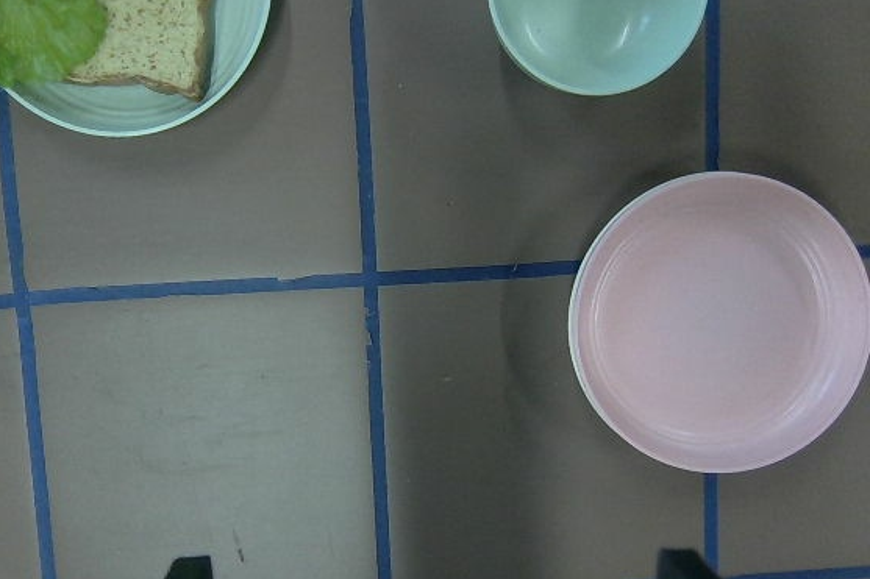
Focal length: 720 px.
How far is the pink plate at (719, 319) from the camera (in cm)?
48.6
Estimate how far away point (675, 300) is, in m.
0.504
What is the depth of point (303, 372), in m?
0.510
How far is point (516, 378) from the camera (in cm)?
51.5
